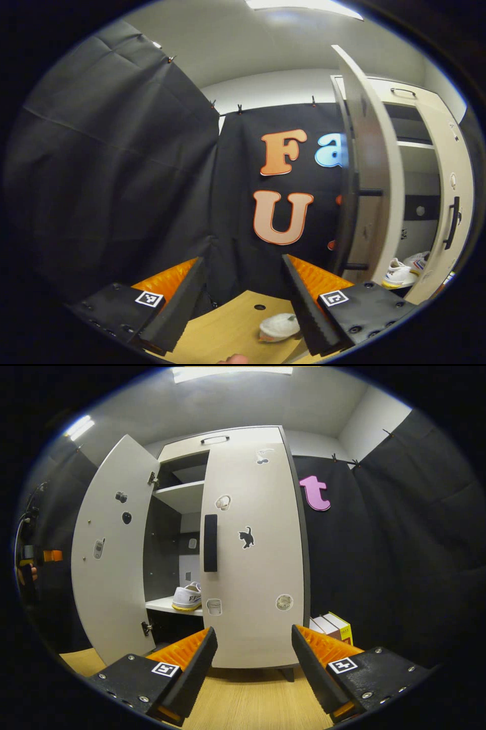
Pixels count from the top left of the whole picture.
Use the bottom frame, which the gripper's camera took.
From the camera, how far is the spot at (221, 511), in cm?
43.1

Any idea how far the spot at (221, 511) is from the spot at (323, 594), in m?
0.761

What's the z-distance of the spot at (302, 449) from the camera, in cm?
150.4

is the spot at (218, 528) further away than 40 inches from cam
No

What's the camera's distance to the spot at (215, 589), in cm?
39.4

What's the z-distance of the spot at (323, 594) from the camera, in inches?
31.6

